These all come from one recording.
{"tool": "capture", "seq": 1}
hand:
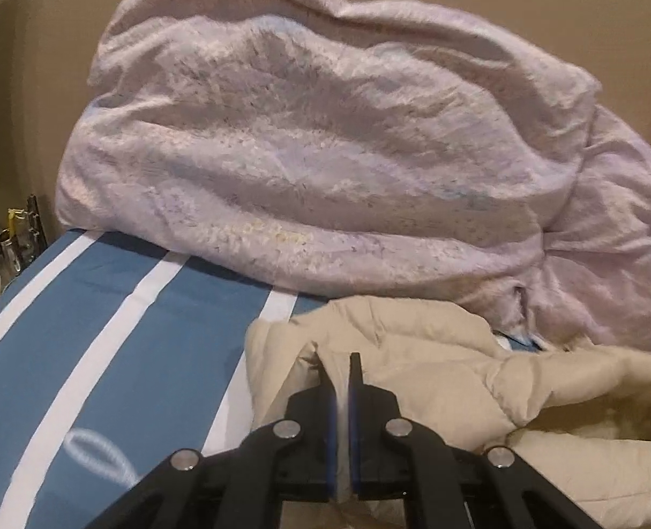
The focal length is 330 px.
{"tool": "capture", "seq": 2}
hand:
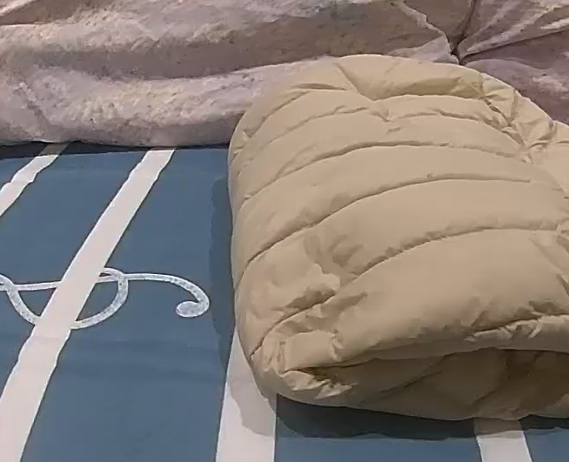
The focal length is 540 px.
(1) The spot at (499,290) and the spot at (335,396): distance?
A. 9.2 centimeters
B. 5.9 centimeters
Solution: A.
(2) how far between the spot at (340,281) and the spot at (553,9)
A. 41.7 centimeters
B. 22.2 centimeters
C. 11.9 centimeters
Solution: A.
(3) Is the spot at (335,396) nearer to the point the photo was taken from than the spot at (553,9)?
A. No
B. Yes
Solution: B.
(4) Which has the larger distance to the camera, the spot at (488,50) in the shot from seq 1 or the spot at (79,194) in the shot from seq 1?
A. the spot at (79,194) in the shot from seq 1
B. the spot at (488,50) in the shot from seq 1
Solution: A.
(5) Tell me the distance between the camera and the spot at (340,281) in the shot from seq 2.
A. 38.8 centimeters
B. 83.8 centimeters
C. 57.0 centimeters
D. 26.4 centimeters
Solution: D.
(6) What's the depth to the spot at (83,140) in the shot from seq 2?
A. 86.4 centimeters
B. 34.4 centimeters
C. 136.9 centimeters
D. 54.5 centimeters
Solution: D.
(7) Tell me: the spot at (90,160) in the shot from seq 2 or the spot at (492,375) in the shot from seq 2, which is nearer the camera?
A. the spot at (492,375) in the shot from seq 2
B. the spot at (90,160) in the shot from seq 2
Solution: A.
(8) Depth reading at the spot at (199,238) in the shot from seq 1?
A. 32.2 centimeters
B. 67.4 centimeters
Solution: A.
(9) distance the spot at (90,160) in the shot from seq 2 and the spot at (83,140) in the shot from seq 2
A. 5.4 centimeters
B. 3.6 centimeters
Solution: B.
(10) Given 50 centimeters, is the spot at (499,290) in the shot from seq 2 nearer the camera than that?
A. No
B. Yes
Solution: B.
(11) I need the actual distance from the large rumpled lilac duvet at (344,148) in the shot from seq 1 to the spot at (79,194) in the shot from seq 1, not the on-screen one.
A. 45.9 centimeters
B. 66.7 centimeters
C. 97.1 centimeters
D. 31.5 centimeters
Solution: D.
